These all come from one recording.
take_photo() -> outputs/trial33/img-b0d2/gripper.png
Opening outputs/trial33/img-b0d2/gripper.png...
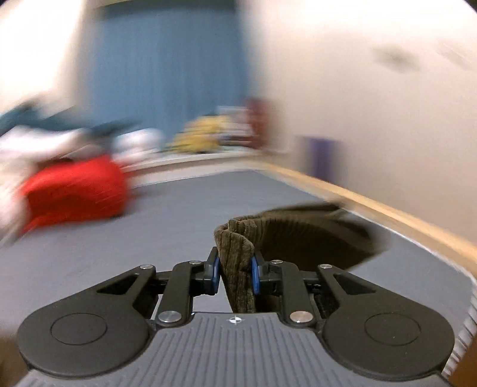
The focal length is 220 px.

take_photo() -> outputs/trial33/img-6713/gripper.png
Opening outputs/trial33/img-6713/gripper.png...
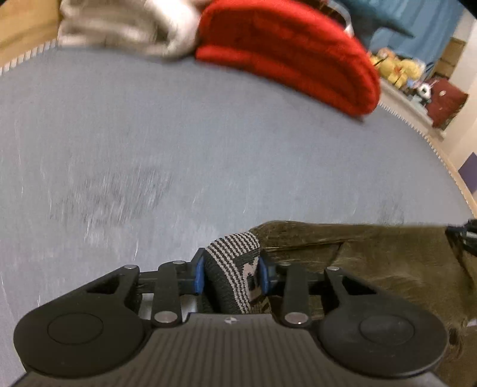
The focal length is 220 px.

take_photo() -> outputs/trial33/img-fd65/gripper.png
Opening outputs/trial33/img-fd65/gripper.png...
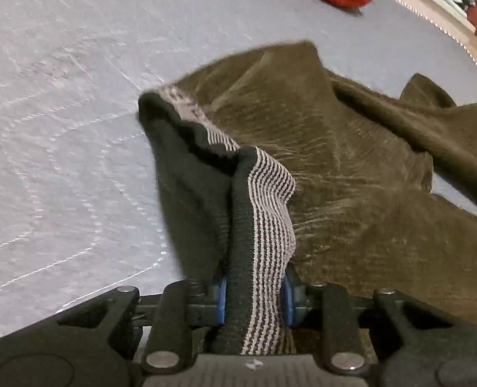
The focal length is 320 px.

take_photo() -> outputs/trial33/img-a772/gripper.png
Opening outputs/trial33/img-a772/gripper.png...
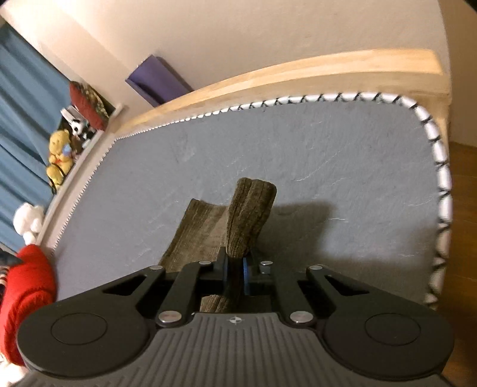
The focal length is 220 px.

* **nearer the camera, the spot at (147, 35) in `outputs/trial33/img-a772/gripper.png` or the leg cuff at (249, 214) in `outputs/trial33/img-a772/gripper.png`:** leg cuff at (249, 214) in `outputs/trial33/img-a772/gripper.png`
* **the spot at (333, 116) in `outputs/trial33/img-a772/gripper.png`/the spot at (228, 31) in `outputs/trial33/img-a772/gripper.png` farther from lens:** spot at (228, 31) in `outputs/trial33/img-a772/gripper.png`
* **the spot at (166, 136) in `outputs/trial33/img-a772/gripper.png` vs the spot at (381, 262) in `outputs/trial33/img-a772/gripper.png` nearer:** spot at (381, 262) in `outputs/trial33/img-a772/gripper.png`
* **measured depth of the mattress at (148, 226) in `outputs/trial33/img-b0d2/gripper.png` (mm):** 725
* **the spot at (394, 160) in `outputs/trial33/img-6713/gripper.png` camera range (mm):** 474
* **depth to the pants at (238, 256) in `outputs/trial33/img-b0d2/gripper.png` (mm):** 121
